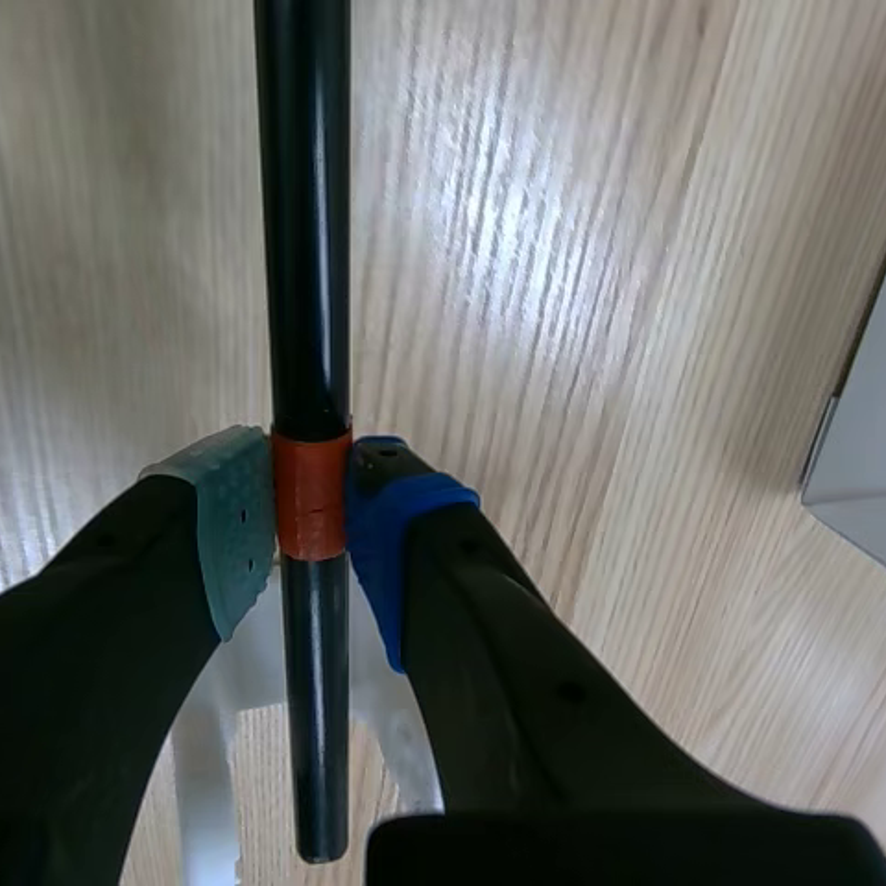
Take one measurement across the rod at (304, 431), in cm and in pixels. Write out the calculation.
Physical span ~ 1.1 cm
Edge pixels: (272, 431), (349, 431)
Span in pixels = 349 - 272 = 77 px
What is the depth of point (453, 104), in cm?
13.2
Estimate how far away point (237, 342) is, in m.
0.14
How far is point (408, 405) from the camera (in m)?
0.16
